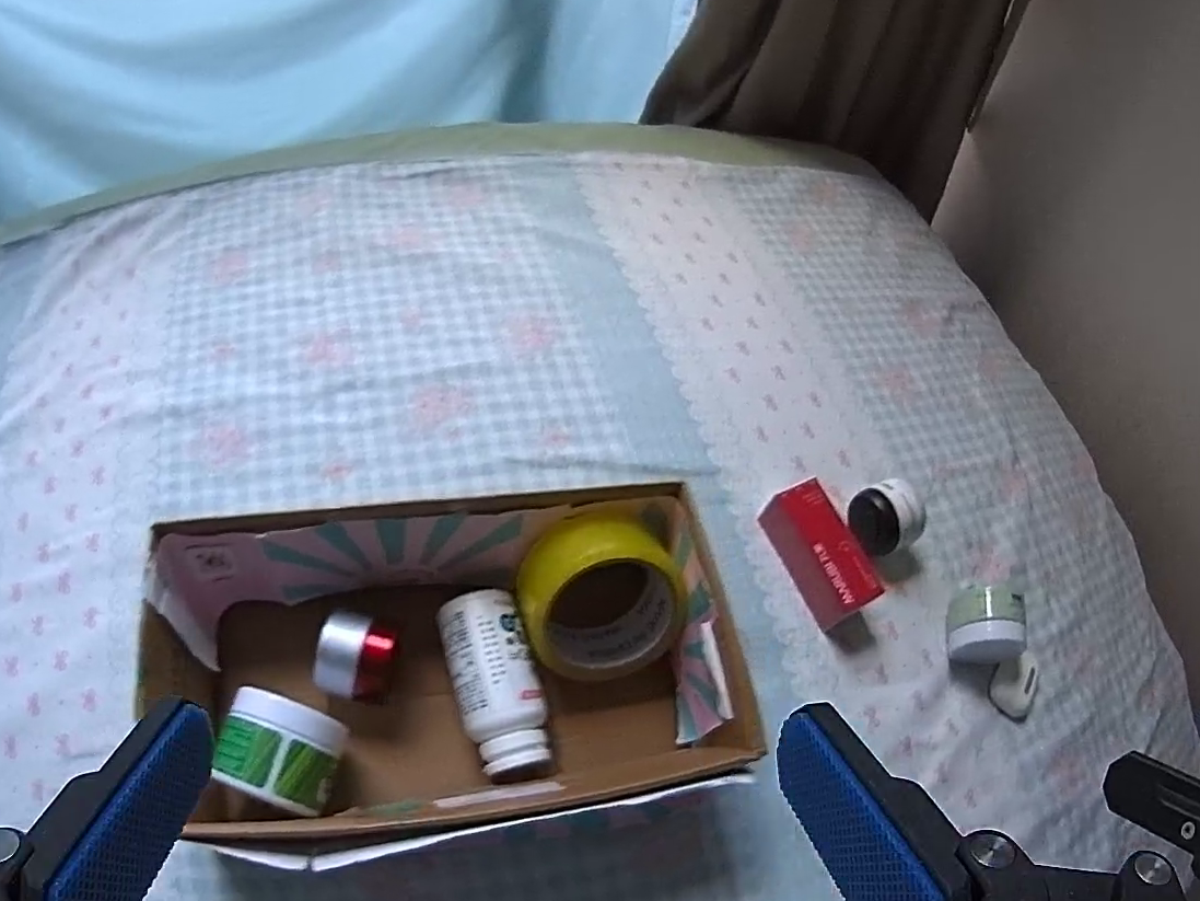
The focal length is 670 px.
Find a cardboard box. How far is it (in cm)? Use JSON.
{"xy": [635, 735], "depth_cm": 39.6}
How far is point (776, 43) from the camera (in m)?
0.634
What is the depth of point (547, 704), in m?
0.405
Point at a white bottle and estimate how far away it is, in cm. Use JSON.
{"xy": [500, 695], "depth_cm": 36.3}
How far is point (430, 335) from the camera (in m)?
0.537
